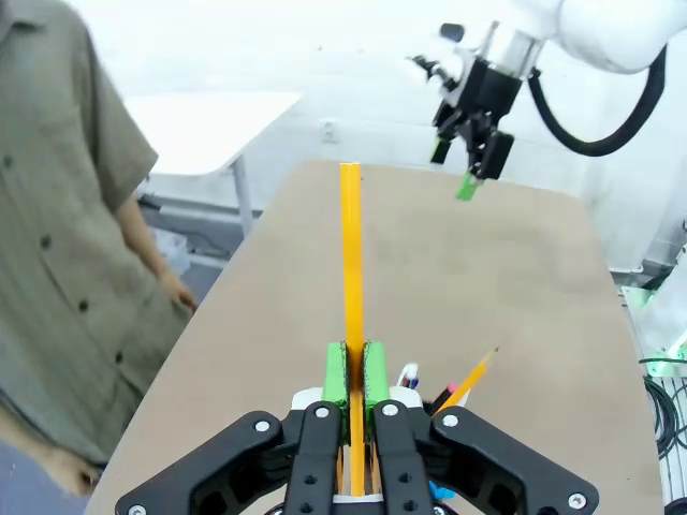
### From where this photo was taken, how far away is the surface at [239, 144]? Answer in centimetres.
86.0

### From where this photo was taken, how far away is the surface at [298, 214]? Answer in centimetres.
63.2

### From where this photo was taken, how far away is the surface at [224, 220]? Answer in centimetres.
199.6

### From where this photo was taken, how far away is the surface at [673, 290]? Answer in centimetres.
51.9

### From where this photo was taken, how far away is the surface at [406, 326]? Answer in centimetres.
46.0

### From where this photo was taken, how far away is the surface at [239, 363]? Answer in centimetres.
42.0

